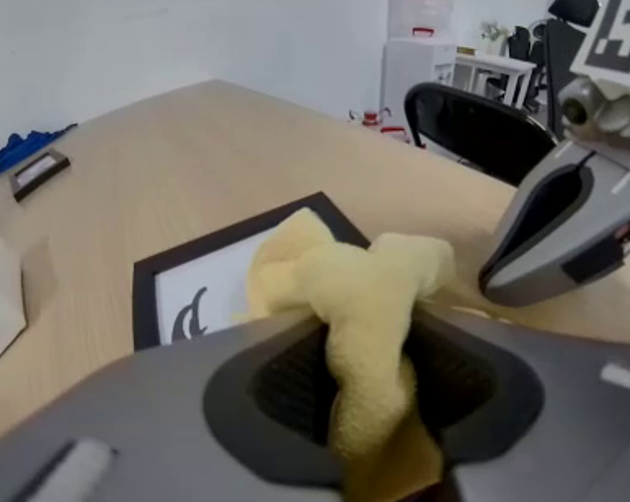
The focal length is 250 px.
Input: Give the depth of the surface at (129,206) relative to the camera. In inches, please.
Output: 9.2 inches
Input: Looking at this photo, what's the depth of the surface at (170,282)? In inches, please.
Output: 6.2 inches
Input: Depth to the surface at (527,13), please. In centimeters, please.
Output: 151.1 centimeters
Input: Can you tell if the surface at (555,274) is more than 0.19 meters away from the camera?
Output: no
